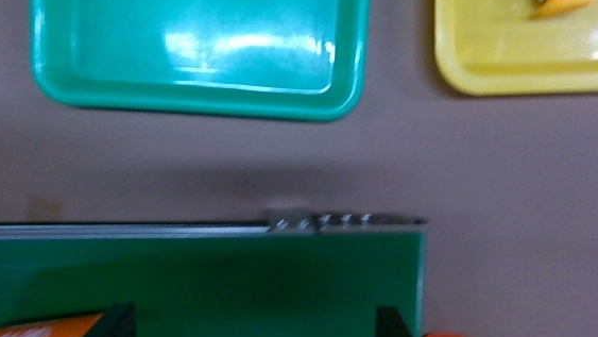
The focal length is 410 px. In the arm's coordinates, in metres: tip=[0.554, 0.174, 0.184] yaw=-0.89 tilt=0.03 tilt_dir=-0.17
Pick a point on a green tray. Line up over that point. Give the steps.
Green tray: at (200, 11)
Where the gripper would land: (265, 236)
Offset right in the picture ≈ -0.050 m
Offset up in the picture ≈ 0.168 m
Picture right, in the arm's axes = (cos(yaw), sin(yaw)) = (cos(-0.89), sin(-0.89)) = (0.629, -0.777)
Picture up, in the arm's axes = (-sin(yaw), cos(yaw)) = (0.777, 0.629)
Move = offset right × picture right + offset up × picture up = -0.050 × (0.629, -0.777) + 0.168 × (0.777, 0.629) = (0.099, 0.145) m
Goal = tip + move = (0.554, 0.174) + (0.099, 0.145) = (0.653, 0.319) m
Length of the move = √(0.099² + 0.145²) = 0.176 m
Lined up already (within 0.02 m)? 0.176 ≥ 0.02, so no
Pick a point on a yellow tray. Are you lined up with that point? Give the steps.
Yellow tray: at (494, 52)
Where the gripper would land: (265, 236)
Offset right in the picture ≈ 0.191 m
Offset up in the picture ≈ 0.133 m
Picture right, in the arm's axes = (cos(yaw), sin(yaw)) = (cos(-0.89), sin(-0.89)) = (0.629, -0.777)
Picture up, in the arm's axes = (-sin(yaw), cos(yaw)) = (0.777, 0.629)
Move = offset right × picture right + offset up × picture up = 0.191 × (0.629, -0.777) + 0.133 × (0.777, 0.629) = (0.223, -0.065) m
Goal = tip + move = (0.554, 0.174) + (0.223, -0.065) = (0.777, 0.109) m
Length of the move = √(0.223² + (-0.065)²) = 0.232 m
Lined up (within 0.02 m)? 0.232 ≥ 0.02, so no
